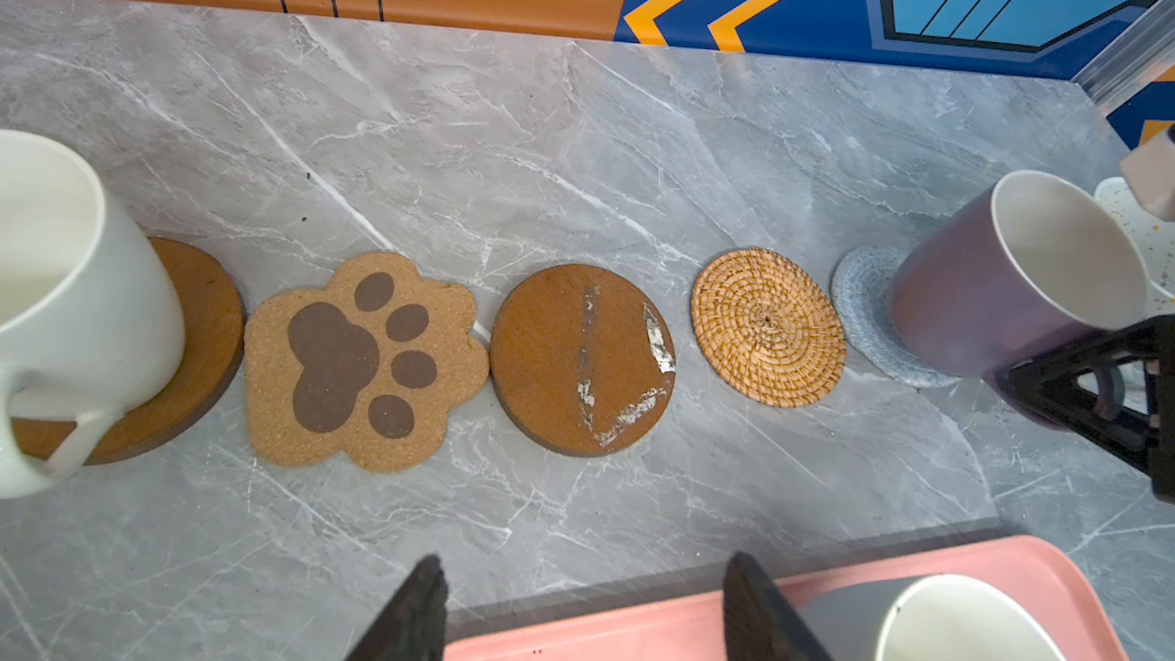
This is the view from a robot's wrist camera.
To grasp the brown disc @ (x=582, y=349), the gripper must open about 10.7 centimetres.
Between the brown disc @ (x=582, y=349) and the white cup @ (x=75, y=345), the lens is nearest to the white cup.
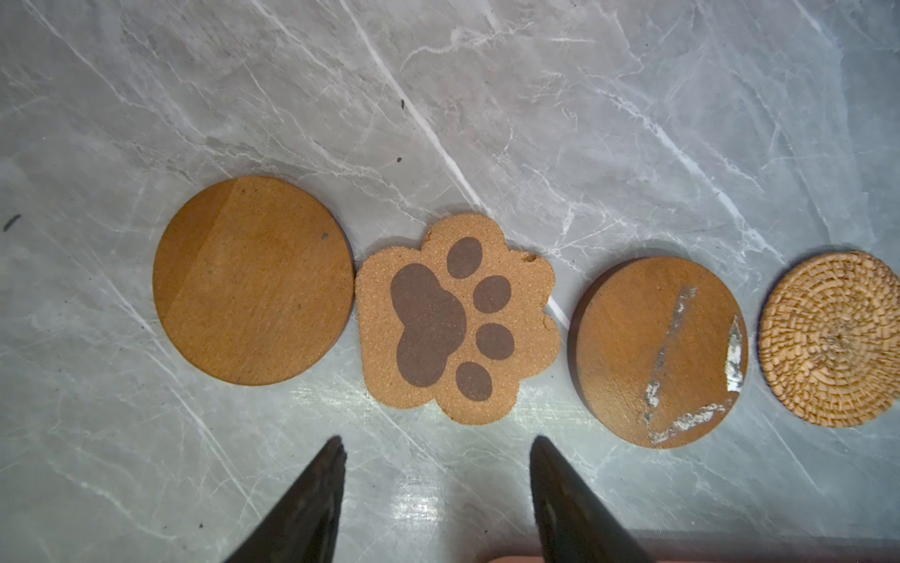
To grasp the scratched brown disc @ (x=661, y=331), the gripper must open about 10.9 centimetres.
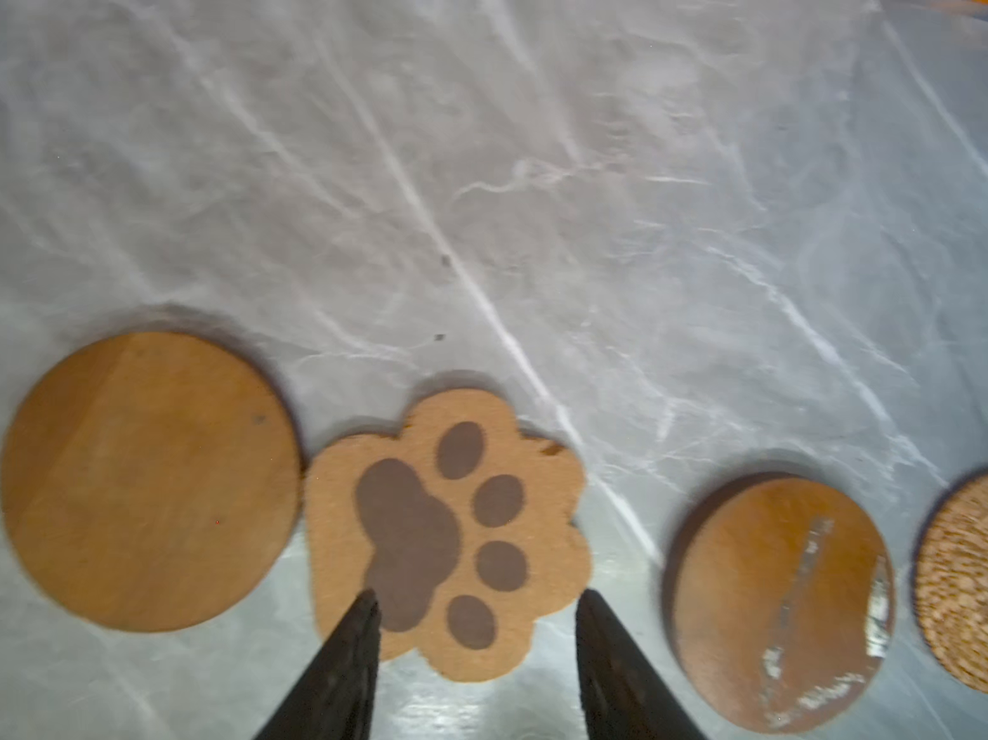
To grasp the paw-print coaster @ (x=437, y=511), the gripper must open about 11.1 centimetres.
